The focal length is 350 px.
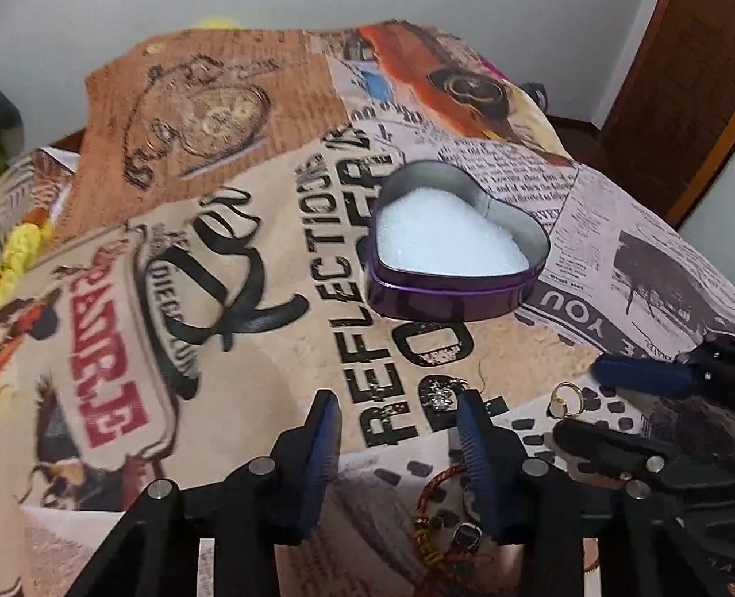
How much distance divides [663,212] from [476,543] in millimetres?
1988

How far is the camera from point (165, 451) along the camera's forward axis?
0.443ft

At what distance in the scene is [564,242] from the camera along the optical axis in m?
0.22

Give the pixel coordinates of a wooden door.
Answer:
(702, 73)

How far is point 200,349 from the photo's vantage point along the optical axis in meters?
0.16

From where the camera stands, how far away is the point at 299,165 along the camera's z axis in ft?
0.81

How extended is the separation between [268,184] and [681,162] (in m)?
1.93

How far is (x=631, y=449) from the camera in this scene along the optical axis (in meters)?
0.09

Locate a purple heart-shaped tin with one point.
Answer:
(455, 251)

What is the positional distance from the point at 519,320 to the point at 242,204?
0.20 m

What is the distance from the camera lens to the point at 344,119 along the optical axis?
0.37 metres

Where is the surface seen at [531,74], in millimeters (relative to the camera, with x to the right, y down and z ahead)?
(777, -1124, 1354)

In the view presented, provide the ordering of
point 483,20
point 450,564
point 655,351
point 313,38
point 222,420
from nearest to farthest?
point 450,564
point 222,420
point 655,351
point 313,38
point 483,20

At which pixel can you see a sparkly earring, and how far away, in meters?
(442, 395), 0.147 meters

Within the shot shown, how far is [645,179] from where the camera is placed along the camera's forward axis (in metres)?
1.38

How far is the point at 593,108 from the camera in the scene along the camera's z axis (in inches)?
62.32

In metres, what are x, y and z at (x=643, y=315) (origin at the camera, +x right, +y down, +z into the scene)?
(0.176, 0.009, 0.175)

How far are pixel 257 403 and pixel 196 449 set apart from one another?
0.04 m

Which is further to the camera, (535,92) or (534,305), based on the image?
(535,92)

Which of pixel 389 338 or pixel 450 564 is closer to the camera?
pixel 450 564
